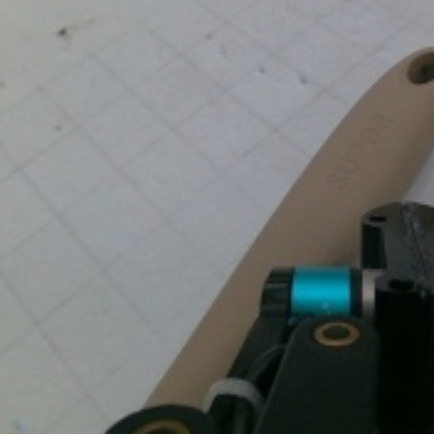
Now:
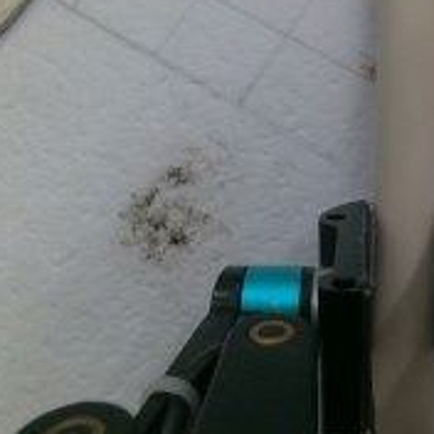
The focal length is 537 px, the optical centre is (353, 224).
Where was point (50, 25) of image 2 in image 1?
out of view
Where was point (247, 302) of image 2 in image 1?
on the gripper
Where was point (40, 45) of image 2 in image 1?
out of view
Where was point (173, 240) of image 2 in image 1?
out of view
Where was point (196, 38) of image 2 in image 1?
out of view
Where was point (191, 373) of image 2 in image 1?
on the gripper
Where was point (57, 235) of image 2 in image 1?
out of view
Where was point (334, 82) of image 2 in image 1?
out of view
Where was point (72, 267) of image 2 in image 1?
out of view
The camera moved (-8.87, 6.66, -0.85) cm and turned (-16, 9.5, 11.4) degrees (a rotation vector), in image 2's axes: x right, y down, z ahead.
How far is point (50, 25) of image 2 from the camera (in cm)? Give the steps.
In image 1: out of view, so can't triangulate
Depth by eye ≈ 12.5 cm
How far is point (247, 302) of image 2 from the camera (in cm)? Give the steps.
In image 1: it moves with the camera, so can't triangulate
Depth by eye ≈ 7.9 cm
